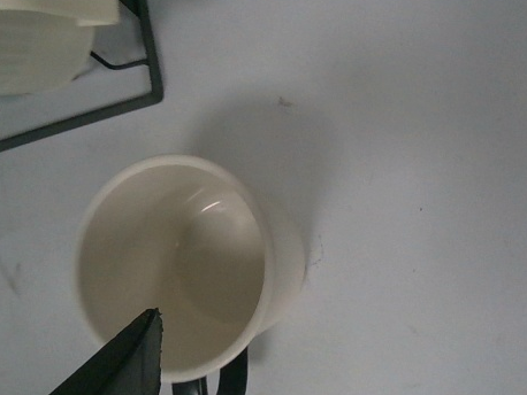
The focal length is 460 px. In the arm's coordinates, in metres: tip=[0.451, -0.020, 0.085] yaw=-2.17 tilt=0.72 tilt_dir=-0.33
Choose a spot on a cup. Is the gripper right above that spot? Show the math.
Cup: pixel (178, 240)
Where the gripper would land: (370, 294)
Offset right in the picture ≈ -0.117 m
Offset up in the picture ≈ 0.031 m
Picture right, in the arm's axes = (cos(yaw), sin(yaw)) = (cos(-2.17), sin(-2.17)) = (-0.564, -0.826)
Picture up, in the arm's axes = (-sin(yaw), cos(yaw)) = (0.826, -0.564)
Move = offset right * picture right + offset up * picture up = -0.117 * (-0.564, -0.826) + 0.031 * (0.826, -0.564) = (0.092, 0.079) m
Goal = tip + move = (0.451, -0.020) + (0.092, 0.079) = (0.543, 0.059) m
Distance to move = sqrt(0.092^2 + 0.079^2) = 0.121 m
Lined up (within 0.02 m)? 0.121 >= 0.02, so no
